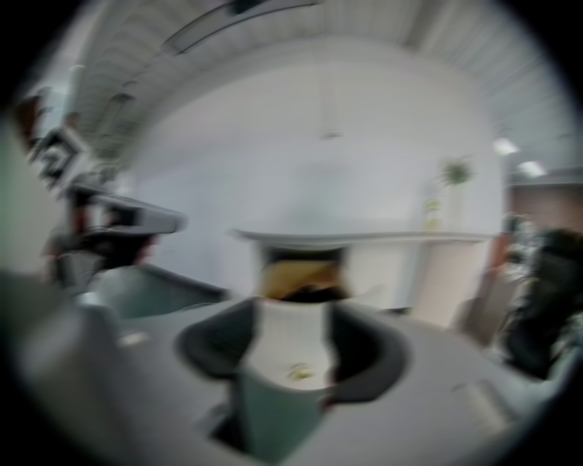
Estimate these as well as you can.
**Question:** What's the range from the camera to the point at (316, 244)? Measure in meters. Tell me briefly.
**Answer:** 0.283 metres from the camera.

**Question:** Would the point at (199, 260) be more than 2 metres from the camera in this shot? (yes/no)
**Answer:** no

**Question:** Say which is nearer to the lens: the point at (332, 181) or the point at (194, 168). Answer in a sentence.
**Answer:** It looks like the point at (332, 181) is nearer.

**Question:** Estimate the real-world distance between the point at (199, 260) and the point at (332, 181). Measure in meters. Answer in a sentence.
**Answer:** It's about 1.355 metres.

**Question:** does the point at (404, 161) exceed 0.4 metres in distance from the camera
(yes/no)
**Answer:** yes

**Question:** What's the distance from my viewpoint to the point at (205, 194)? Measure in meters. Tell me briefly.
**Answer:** Around 1.043 metres.

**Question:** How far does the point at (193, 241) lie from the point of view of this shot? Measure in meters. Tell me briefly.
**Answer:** Around 1.156 metres.

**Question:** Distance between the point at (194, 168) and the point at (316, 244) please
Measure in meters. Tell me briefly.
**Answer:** approx 1.349 metres

